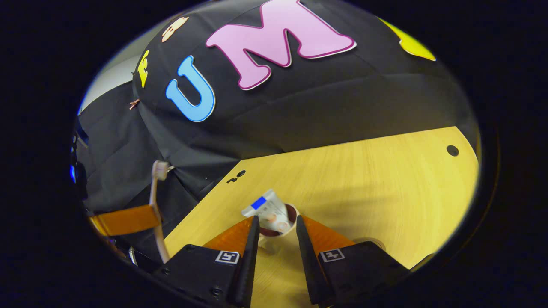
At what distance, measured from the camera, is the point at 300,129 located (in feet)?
1.50

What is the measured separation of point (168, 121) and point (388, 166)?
107.7 centimetres

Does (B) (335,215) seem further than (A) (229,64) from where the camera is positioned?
No

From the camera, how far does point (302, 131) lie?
0.46 m

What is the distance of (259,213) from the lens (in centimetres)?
15.3

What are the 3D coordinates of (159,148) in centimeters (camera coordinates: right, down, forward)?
(-86.3, -8.0, 77.1)

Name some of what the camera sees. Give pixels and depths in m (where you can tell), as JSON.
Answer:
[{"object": "yellow wooden table", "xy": [364, 179], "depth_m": 0.273}, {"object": "toothbrush", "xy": [153, 196]}, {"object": "white toothpaste tube", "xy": [269, 208], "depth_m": 0.157}, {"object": "cup", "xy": [292, 212]}]

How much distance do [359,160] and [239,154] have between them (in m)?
0.57

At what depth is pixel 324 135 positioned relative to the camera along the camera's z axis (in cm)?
44.1

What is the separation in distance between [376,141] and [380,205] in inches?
9.84

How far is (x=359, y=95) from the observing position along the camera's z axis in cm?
28.2

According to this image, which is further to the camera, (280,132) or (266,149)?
(266,149)

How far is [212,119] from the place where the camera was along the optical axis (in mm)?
537

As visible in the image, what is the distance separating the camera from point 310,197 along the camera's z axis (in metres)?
0.32

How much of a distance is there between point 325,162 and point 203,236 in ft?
1.67

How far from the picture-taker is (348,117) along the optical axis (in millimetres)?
350

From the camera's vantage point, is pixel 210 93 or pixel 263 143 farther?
pixel 263 143

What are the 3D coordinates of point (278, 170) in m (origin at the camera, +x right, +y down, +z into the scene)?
(0.015, 0.054, 0.519)
